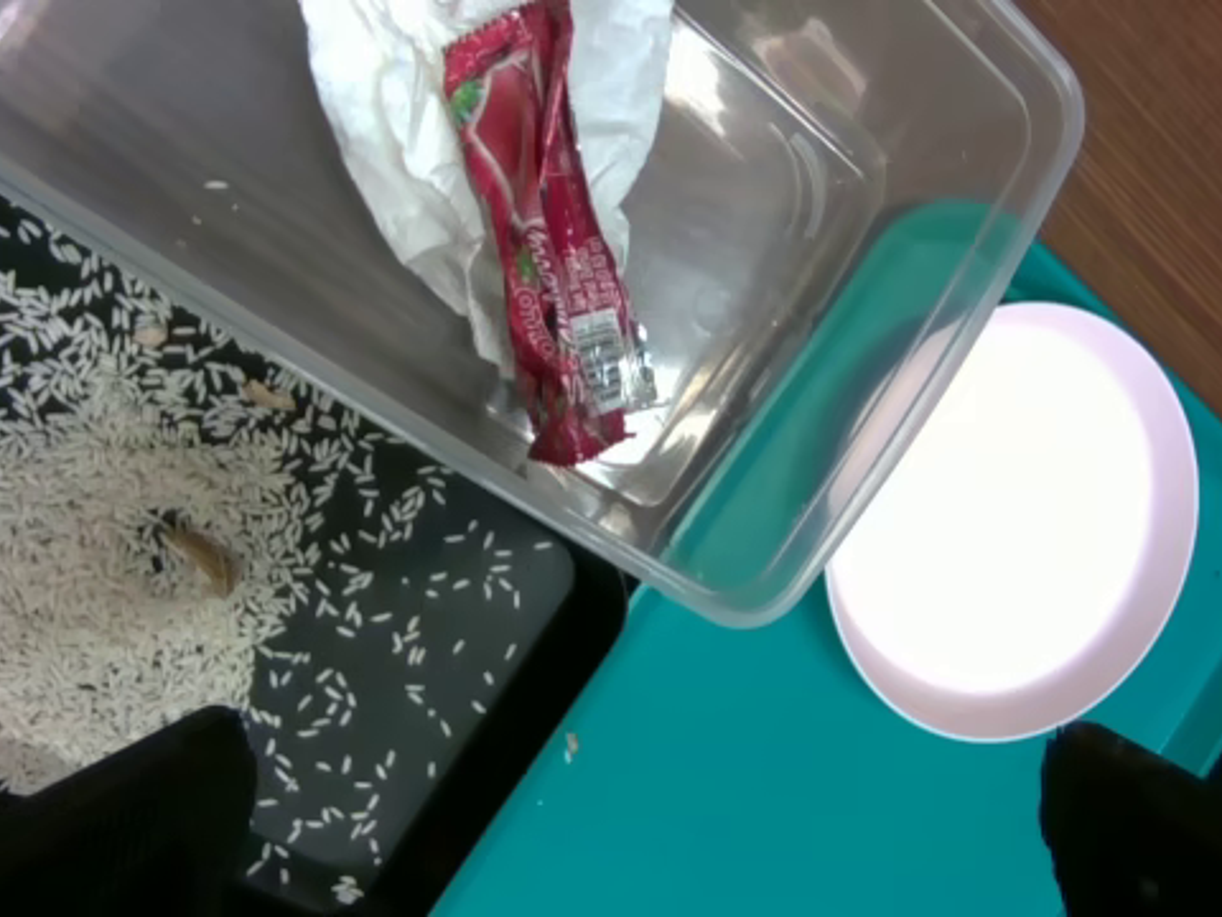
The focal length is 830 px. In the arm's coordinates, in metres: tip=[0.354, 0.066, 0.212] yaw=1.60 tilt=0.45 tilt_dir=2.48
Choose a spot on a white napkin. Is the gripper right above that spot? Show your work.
White napkin: at (380, 39)
Spot straight below the gripper: (478, 486)
Gap right in the image: about -0.030 m
Gap up in the image: about 0.137 m
Image right, in the arm's axes = (cos(yaw), sin(yaw)) = (cos(1.60), sin(1.60)) = (-0.029, 1.000)
Image up, in the arm's axes = (-sin(yaw), cos(yaw)) = (-1.000, -0.029)
Move = gap right * image right + gap up * image up = -0.030 * (-0.029, 1.000) + 0.137 * (-1.000, -0.029) = (-0.136, -0.034) m
New position = tip + move = (0.354, 0.066) + (-0.136, -0.034) = (0.218, 0.032) m
Length of the move = sqrt((-0.136)^2 + (-0.034)^2) = 0.140 m
Lined up (within 0.02 m)? 0.140 >= 0.02, so no
